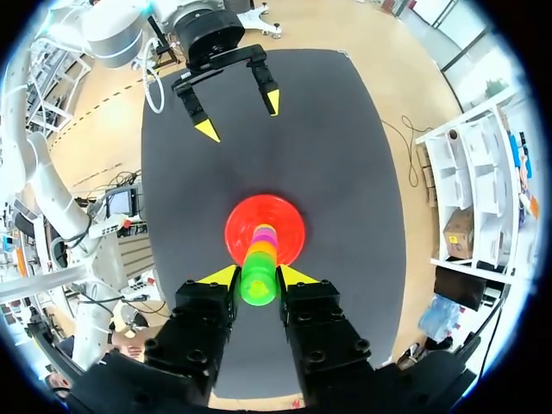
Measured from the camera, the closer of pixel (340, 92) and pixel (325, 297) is pixel (325, 297).
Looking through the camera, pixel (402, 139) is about 116.1 cm away.
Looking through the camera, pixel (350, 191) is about 40.2 cm away.
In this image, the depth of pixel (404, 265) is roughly 39.5 cm.
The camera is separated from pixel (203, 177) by 40.2 cm.
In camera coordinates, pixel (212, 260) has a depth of 39.5 cm.
